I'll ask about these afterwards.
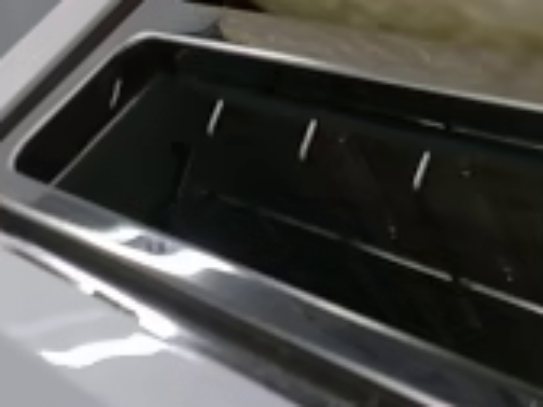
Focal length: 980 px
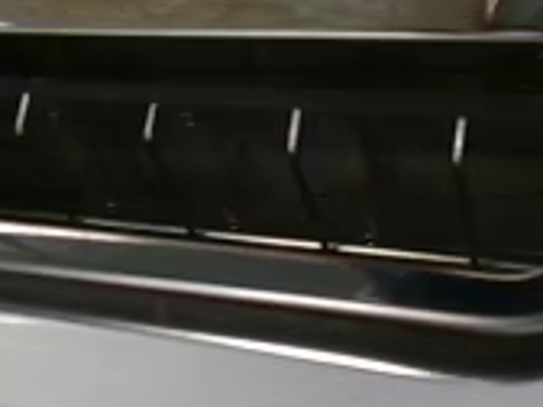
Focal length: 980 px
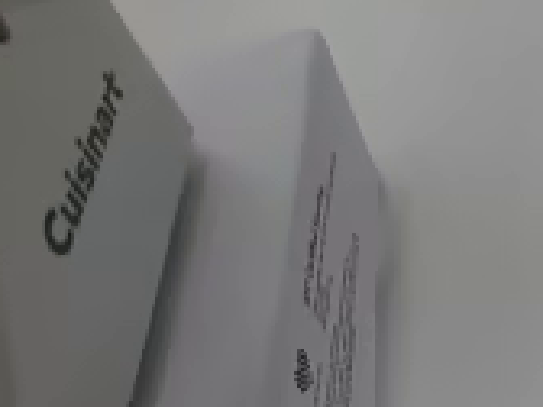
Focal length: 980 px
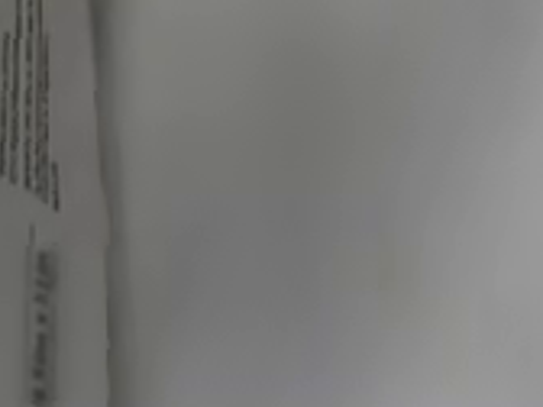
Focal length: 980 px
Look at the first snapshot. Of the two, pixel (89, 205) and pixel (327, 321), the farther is pixel (89, 205).
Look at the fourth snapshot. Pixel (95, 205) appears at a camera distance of 7 in.
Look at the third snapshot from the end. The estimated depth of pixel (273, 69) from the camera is 6 in.
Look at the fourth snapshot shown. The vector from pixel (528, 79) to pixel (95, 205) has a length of 3 in.
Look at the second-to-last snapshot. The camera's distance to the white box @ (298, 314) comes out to 8 in.
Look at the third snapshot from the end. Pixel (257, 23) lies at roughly 6 in from the camera.
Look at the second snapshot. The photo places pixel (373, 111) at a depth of 6 in.
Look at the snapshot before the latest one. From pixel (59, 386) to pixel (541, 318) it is 5 in.
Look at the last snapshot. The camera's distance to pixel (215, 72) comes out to 7 in.
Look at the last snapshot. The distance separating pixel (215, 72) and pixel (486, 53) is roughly 2 in.
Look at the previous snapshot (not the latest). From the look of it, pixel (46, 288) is 6 in from the camera.
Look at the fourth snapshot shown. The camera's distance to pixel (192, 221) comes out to 7 in.
